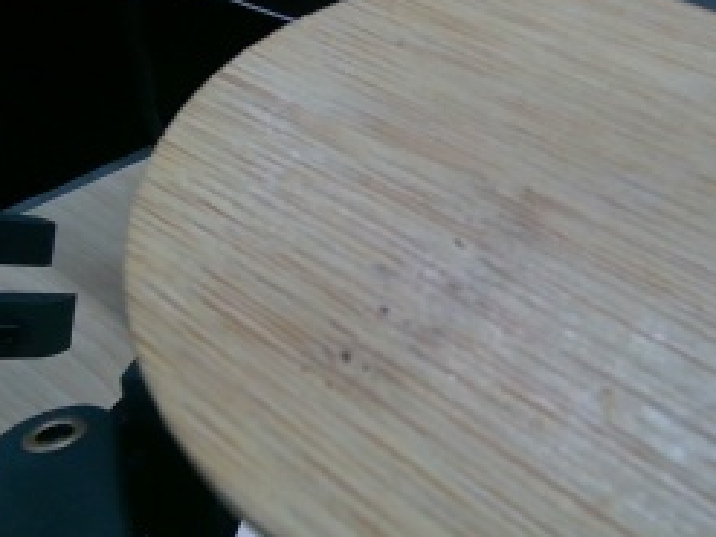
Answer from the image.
<question>how far away is the surface at column 442, row 253 from the camera in this shot
Give it in millimetres. A rough figure will do. Say it as you would aloud.</question>
<answer>Seventy-one millimetres</answer>
<question>What depth does the camera see the surface at column 700, row 396 at in millimetres? A rough figure will do. Say it as you would aloud.</question>
<answer>Fifty-eight millimetres</answer>
<question>How far is the surface at column 271, row 155 from me, looking through this camera in millimetres? A rough figure will do. Say it as you would aloud.</question>
<answer>Eighty-four millimetres</answer>
<question>What's the range from the camera to the surface at column 581, row 42 in millimetres? A rough figure will do. Say it as you would aloud.</question>
<answer>Ninety millimetres</answer>
<question>Range to the surface at column 421, row 71 in millimetres? A rough figure will do. Say it as you would aloud.</question>
<answer>Ninety millimetres</answer>
